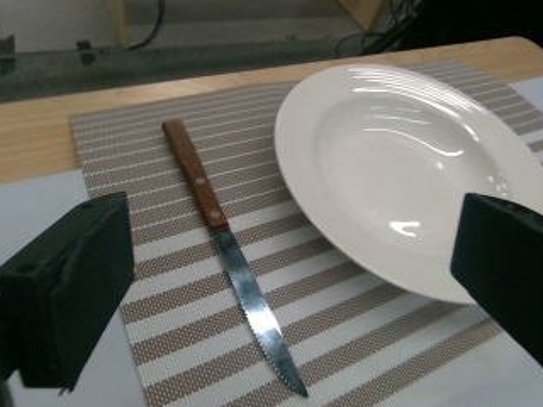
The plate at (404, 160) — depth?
about 308mm

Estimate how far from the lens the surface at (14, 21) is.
about 1331mm

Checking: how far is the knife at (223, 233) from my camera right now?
about 238mm

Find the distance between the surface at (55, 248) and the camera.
about 66mm

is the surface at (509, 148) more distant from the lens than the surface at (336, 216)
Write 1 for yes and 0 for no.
1

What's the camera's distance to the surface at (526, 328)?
about 81mm

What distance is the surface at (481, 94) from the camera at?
about 409mm

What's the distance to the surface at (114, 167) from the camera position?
about 256mm

